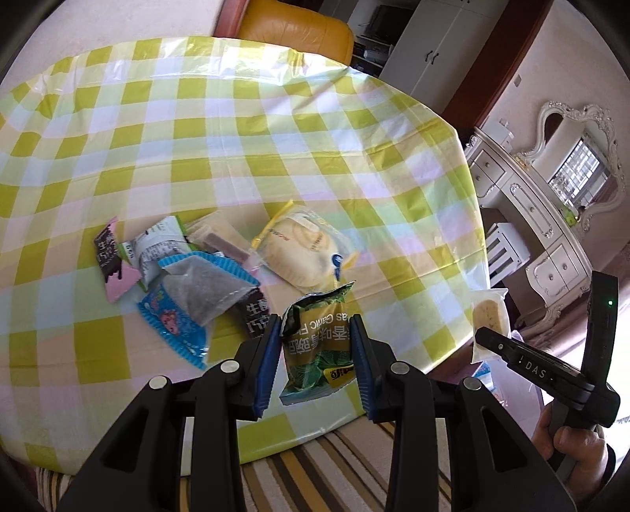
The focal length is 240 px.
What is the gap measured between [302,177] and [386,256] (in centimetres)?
16.8

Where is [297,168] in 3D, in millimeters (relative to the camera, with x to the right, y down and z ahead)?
(-29, -145, 356)

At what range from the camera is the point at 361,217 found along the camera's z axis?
34.2cm

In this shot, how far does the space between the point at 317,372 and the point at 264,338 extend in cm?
3.1

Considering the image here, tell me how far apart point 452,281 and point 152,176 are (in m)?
0.460

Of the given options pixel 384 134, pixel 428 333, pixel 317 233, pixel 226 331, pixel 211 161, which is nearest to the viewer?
pixel 226 331

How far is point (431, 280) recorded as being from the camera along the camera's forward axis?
1.044 ft

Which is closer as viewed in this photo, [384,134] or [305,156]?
[305,156]

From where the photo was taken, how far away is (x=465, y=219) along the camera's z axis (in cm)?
35.8

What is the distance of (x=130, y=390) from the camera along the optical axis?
0.416 ft

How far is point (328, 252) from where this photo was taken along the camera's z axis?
212 mm

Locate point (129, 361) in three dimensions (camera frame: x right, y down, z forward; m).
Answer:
(-0.149, 0.080, 0.139)

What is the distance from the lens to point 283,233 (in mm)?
201

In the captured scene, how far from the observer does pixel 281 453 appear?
0.149m

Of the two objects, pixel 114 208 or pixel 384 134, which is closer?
pixel 114 208

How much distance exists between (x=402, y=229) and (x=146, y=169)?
0.388m

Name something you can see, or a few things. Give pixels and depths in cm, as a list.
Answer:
- blue packet [192, 299]: 15.2 cm
- green snack bag [317, 346]: 10.6 cm

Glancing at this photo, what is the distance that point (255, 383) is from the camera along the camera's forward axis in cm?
7.0
